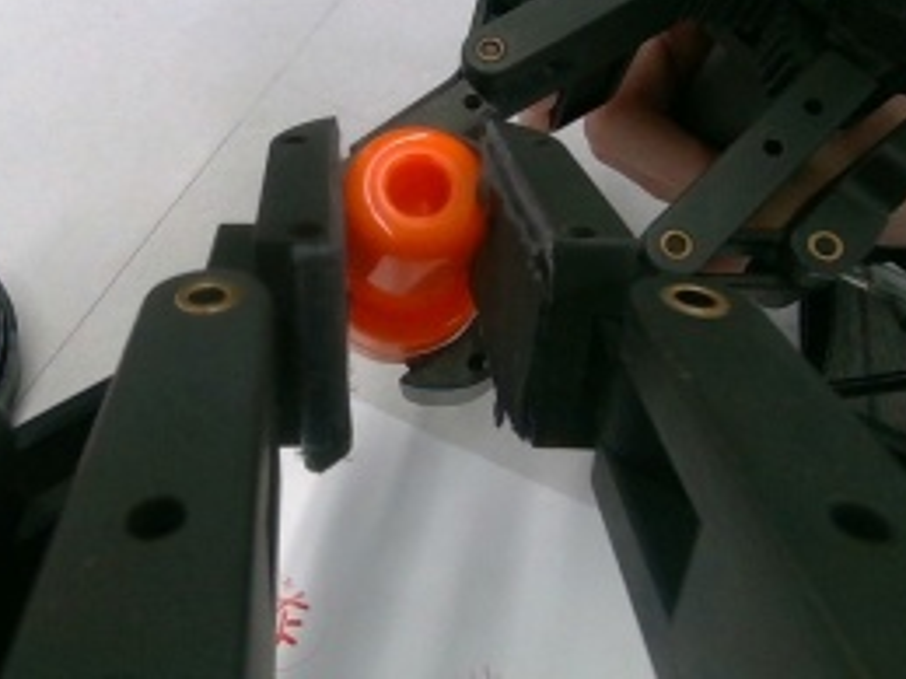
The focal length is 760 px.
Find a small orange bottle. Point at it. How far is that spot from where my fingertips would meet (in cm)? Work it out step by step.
Where the fingertips would meet: at (390, 226), depth ≈ 10.8 cm
Small orange bottle: at (414, 215), depth ≈ 9.9 cm
Ahead = object depth − fingertip depth = 9.9 − 10.8 = -0.9 cm
Right of the fingertips ≈ 0.3 cm
Down from the fingertips ≈ -0.1 cm
Total distance = √(ahead² + right² + down²) = √((-0.9)² + 0.3² + (-0.1)²) = 1.0 cm
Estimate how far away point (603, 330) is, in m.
0.08
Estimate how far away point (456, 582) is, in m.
0.18
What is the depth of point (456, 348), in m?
0.12
